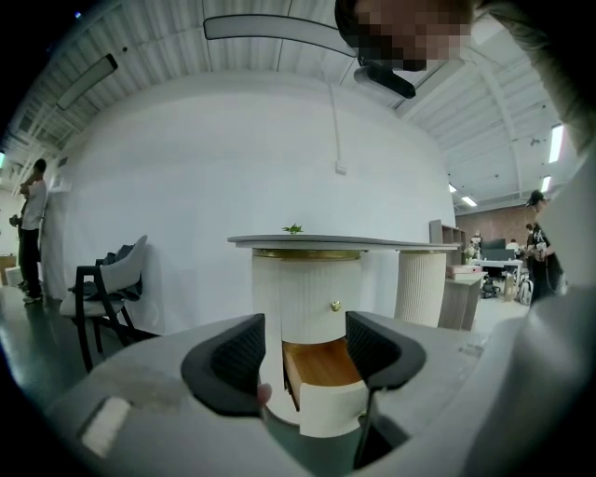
point (413, 160) depth estimate	119.9 centimeters
point (237, 132) distance to camera	79.0 centimeters
point-to-point distance point (318, 120)–point (237, 132)	65.0 centimeters
nearer of point (362, 168) and point (291, 255)	point (291, 255)
which farther point (329, 183) vs point (303, 317)	point (329, 183)
measured depth of point (318, 120)	94.2 centimeters
